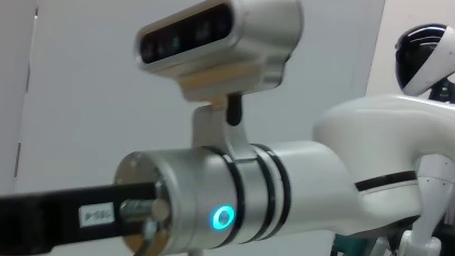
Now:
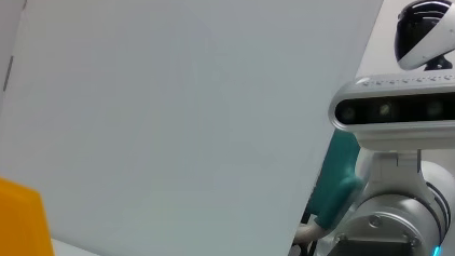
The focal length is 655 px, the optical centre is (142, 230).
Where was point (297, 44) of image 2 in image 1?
[297, 95]
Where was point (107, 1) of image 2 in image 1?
[105, 79]
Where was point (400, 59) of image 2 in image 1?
[404, 87]
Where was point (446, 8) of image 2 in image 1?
[442, 31]
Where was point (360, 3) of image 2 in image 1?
[354, 48]
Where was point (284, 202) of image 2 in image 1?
[307, 252]
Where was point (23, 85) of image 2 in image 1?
[33, 169]
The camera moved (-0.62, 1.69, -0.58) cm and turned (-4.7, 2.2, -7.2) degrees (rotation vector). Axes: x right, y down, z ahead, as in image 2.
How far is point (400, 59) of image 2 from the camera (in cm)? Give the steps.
In image 1: (404, 87)
Lens distortion: small
Corrected for the turn = (404, 87) rotated by (4.7, -2.2, 7.2) degrees = (399, 65)
Disparity in y = 65 - 59 = 6 px, too small to triangulate
Estimated depth: about 191.7 cm
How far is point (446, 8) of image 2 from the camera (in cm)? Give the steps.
In image 1: (442, 31)
Lens distortion: small
Corrected for the turn = (442, 31) rotated by (4.7, -2.2, 7.2) degrees = (445, 13)
Disparity in y = 13 - 8 = 5 px, too small to triangulate
Estimated depth: about 183.1 cm
